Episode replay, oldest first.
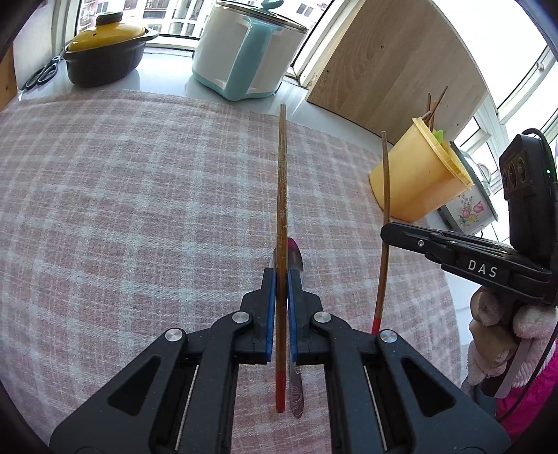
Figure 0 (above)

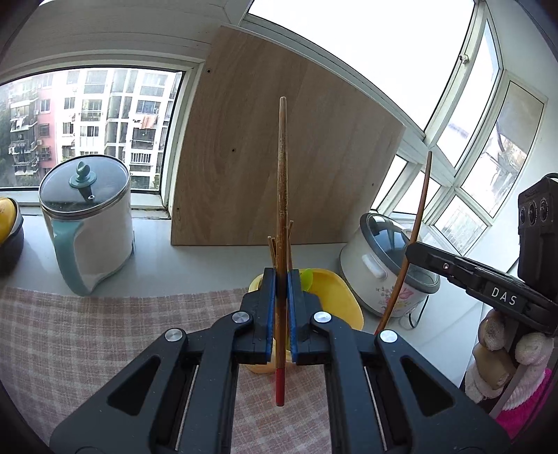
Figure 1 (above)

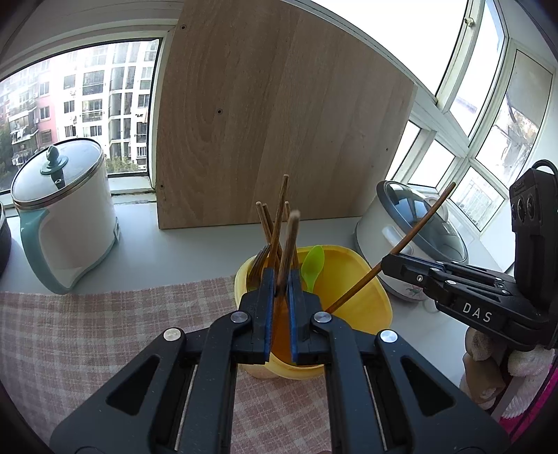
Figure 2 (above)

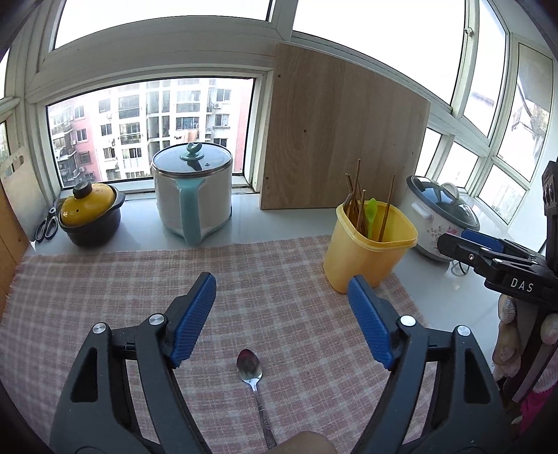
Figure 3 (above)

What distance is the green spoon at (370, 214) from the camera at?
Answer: Approx. 0.367 meters.
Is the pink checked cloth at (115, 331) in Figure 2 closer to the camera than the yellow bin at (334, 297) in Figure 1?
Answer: Yes.
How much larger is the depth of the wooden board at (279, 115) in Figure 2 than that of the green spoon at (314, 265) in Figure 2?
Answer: Approx. 0.110 meters.
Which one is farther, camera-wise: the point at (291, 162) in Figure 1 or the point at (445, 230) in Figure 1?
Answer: The point at (445, 230) in Figure 1.
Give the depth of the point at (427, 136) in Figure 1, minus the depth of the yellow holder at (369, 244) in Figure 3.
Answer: 0.437 meters.
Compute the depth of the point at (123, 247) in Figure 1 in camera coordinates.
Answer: Approx. 0.284 meters.
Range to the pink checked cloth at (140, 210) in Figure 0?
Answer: Approx. 0.158 meters.
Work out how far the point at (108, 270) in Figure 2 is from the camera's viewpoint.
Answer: Approx. 0.243 meters.
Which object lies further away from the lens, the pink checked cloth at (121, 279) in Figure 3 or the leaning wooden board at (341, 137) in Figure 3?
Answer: The leaning wooden board.
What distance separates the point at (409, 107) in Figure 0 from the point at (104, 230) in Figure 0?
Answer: Approx. 0.650 meters.
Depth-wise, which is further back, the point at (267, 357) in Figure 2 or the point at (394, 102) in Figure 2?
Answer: The point at (394, 102) in Figure 2.
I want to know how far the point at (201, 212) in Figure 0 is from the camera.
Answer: Approx. 0.185 meters.
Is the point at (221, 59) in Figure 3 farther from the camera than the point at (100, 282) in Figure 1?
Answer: Yes.
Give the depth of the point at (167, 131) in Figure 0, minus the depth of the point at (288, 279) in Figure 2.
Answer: 0.101 meters.
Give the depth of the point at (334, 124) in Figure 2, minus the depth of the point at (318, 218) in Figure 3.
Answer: -0.188 meters.
